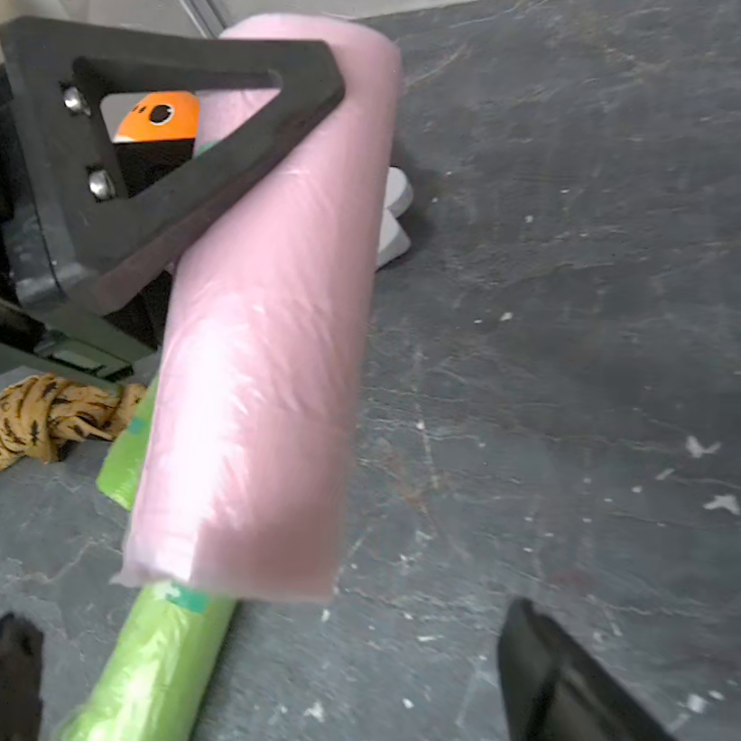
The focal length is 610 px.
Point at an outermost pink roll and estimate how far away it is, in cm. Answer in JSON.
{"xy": [239, 504], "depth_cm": 12.4}
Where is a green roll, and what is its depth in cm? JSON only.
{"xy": [125, 737], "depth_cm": 28.8}
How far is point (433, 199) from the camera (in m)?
0.437
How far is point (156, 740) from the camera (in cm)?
28.9
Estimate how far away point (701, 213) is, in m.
0.324
